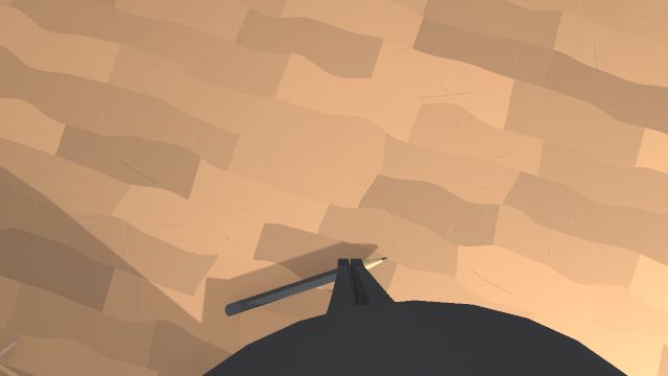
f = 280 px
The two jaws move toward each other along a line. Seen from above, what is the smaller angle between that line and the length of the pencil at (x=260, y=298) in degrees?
around 18°

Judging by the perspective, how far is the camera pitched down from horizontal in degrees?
around 88°

